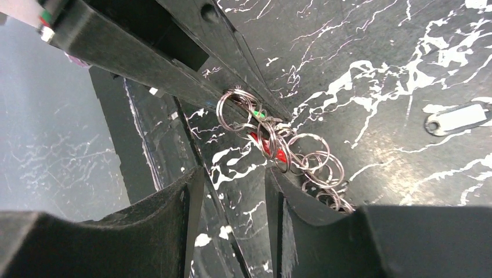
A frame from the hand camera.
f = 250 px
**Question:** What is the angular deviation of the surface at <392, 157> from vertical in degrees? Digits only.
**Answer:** 90

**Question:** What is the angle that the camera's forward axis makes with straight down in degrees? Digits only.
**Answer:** 24

